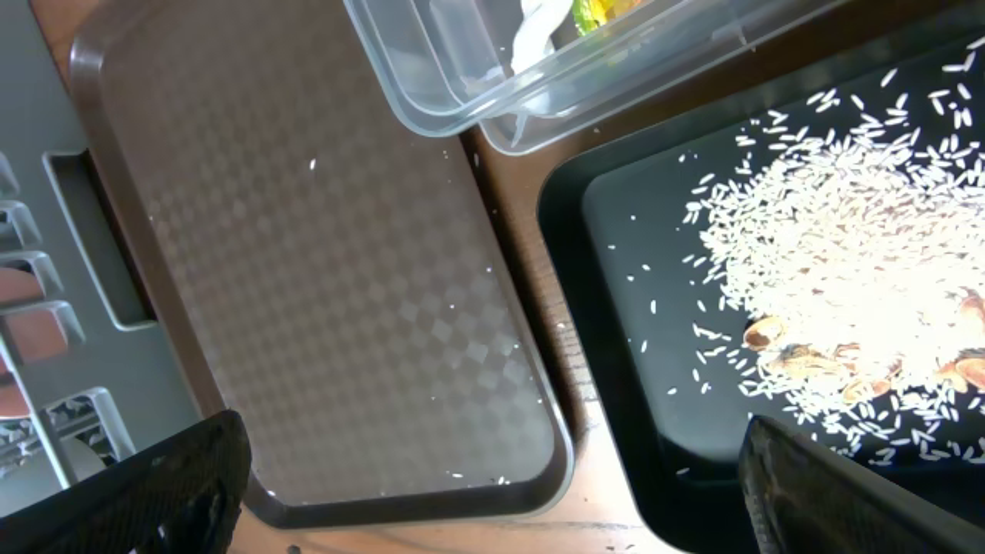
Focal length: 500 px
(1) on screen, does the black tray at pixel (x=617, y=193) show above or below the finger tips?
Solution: above
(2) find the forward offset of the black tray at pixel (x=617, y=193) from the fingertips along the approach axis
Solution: 16.0cm
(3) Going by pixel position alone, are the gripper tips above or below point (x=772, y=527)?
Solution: above
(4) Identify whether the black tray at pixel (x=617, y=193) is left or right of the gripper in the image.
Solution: right
